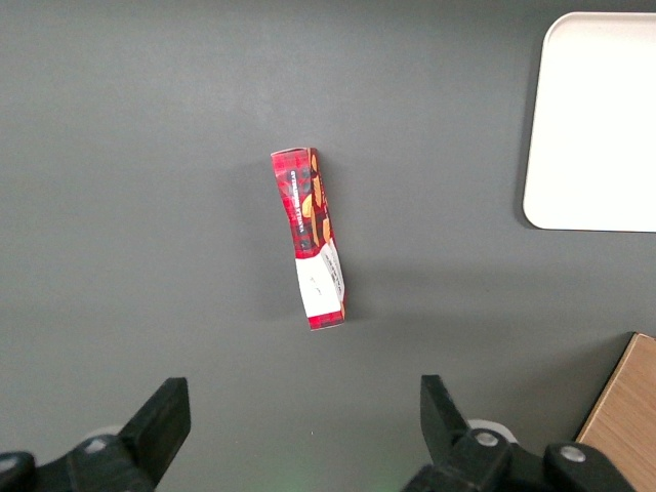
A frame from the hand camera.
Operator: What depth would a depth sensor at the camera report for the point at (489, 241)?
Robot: 555 mm
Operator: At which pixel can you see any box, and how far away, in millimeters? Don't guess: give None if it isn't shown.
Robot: (309, 238), 456 mm
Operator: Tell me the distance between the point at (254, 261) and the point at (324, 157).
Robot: 177 mm
